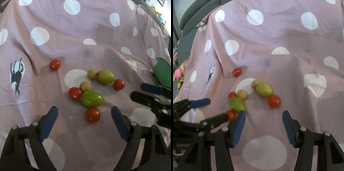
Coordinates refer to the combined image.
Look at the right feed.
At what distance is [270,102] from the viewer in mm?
172

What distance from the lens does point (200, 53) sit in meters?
0.380

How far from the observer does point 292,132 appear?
7.1 cm

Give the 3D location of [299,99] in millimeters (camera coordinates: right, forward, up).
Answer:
(85, 163, -29)

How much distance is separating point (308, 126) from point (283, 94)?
0.100m

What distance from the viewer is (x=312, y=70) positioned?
196 millimetres

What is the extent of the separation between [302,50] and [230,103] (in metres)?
0.301

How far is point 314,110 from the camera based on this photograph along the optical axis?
0.118 m

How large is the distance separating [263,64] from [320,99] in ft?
0.662

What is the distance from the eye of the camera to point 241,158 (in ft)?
0.318

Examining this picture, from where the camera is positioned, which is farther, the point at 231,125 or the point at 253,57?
the point at 253,57

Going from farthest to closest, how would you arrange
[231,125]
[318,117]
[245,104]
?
[245,104] → [318,117] → [231,125]

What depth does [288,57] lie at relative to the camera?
0.256 metres

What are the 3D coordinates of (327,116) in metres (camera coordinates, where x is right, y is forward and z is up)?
(0.142, 0.127, -0.063)

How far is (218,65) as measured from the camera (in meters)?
0.295

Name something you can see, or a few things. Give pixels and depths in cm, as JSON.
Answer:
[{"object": "bright green fruit", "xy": [237, 104], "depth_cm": 18.2}]

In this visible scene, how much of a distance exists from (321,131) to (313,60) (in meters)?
0.247

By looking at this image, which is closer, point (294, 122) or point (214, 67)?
point (294, 122)
